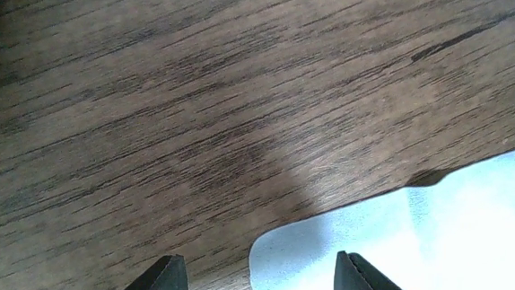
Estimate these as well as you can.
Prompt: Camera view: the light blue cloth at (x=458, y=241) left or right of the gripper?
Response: right

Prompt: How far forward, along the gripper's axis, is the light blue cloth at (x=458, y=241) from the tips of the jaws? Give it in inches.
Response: 0.7

